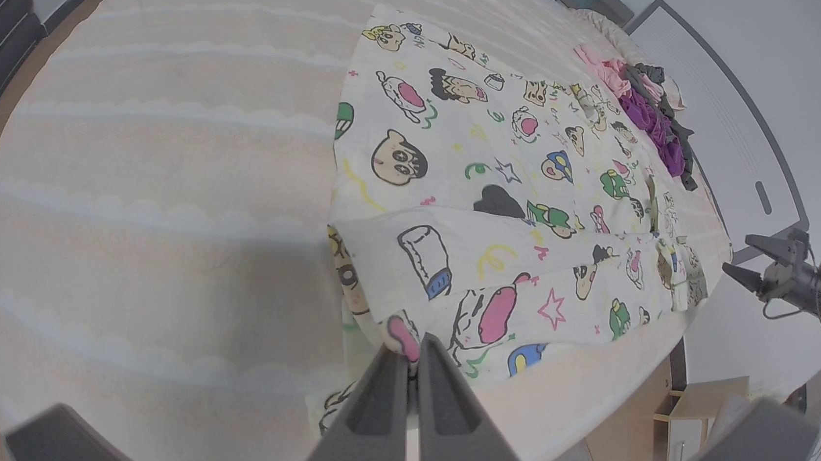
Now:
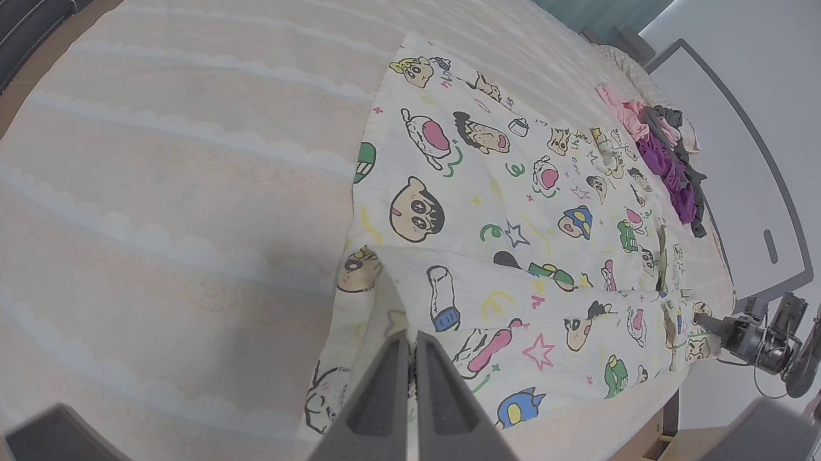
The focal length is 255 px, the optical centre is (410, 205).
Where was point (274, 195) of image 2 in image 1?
[258, 158]
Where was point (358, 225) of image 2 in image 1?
[342, 175]
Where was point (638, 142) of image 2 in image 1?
[621, 99]
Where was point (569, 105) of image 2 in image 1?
[546, 64]
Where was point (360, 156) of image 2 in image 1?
[339, 115]
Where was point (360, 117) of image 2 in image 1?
[336, 82]
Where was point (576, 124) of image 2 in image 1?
[554, 79]
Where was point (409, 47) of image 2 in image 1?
[380, 16]
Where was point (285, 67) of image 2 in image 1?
[259, 45]
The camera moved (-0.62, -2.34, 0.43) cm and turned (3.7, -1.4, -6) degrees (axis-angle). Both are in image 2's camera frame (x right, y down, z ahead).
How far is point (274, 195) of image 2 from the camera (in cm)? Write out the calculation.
Match in image 1: (258, 158)
Lens distortion: too large to triangulate
Depth ≈ 14.2 cm
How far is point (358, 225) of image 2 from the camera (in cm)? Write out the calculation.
Match in image 1: (342, 175)
Lens distortion: small
Corrected for the turn = (342, 175) rotated by (-3.7, 1.4, 6) degrees = (352, 185)
Parallax in y = 185 − 225 = -40 px
Pixels from centre = 185 − 205 = -20 px
Depth = (focal length × move down − pixels from centre × move ahead) / parallax = (255 × (-2.34) − (-20) × 0.43) / (-40) = (-596.7 − (-8.6)) / (-40) = -588.1 / (-40) = 14.7 cm
